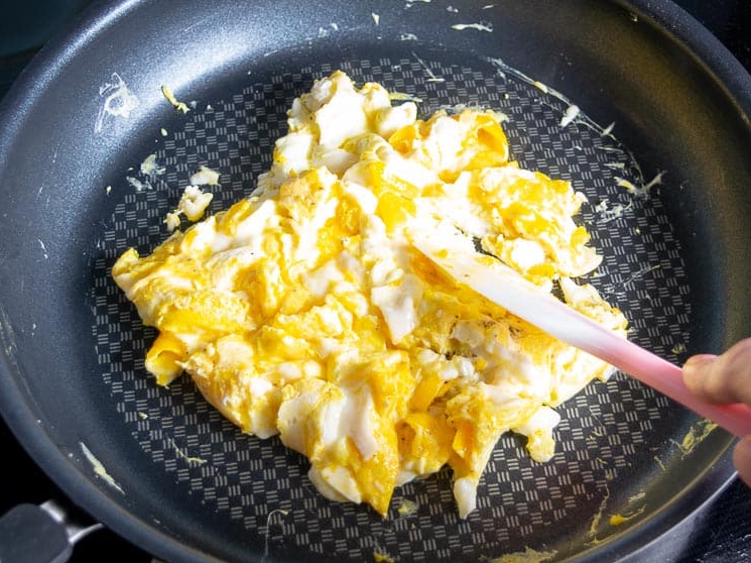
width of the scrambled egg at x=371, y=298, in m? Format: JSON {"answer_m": 0.16}
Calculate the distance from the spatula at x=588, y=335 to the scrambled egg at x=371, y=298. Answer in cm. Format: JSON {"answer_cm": 7}
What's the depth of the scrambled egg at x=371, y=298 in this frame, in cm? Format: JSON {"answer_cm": 44}
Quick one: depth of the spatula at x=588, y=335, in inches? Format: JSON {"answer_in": 16}
